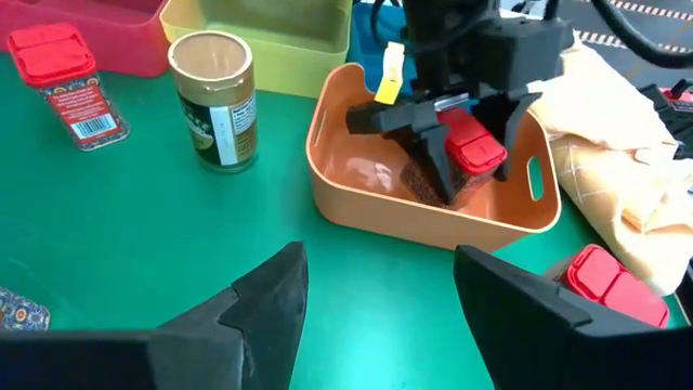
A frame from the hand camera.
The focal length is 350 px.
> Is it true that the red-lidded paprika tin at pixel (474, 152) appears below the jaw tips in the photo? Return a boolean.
False.
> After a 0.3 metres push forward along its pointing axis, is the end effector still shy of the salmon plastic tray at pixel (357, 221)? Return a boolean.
false
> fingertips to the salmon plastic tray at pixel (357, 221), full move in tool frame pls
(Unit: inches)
Move the gripper 0.2 inches left, 2.7 inches down and 7.0 inches forward.
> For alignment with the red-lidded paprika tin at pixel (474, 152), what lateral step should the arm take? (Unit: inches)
Maybe 3.5 inches right.
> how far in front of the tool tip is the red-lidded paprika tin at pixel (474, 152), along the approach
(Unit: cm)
I'd say 18.2 centimetres.
